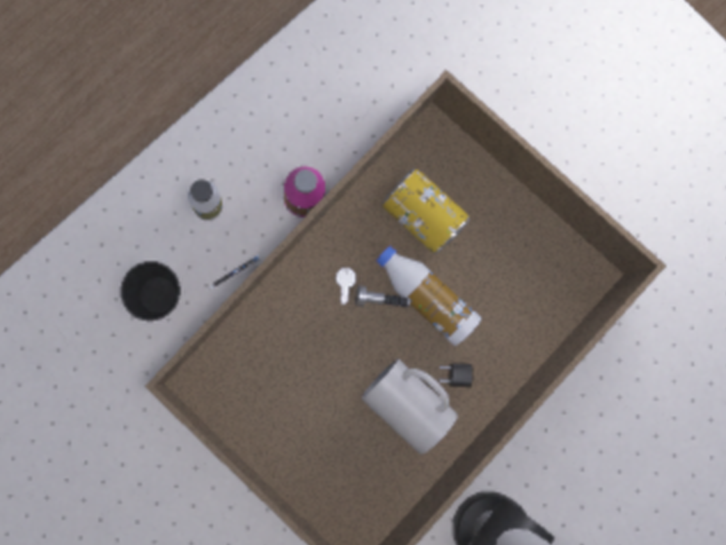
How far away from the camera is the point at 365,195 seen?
1325 millimetres

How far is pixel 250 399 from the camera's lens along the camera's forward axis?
127.8cm

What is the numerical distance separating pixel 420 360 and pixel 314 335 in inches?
6.23

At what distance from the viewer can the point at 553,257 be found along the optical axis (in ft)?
4.41

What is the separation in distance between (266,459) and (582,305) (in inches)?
20.30

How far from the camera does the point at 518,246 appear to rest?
1341 mm

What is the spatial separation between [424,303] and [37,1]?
1.26m

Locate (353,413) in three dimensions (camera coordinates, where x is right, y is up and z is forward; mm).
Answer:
(-15, -205, 1292)

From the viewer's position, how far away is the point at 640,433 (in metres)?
1.33

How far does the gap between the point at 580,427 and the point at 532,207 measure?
0.33 meters

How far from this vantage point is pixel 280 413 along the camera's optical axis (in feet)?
4.20

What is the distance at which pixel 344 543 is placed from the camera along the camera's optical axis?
1273mm

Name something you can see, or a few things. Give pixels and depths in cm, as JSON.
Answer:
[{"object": "can", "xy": [424, 211], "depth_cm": 125.7}, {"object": "cup", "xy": [150, 291], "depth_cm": 127.7}, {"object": "bottle", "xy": [429, 296], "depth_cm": 126.4}, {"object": "mug", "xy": [411, 406], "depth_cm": 122.5}]

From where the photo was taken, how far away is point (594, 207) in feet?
4.06

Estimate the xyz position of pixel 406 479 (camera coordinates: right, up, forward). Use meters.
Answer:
(0.061, -0.299, 1.291)
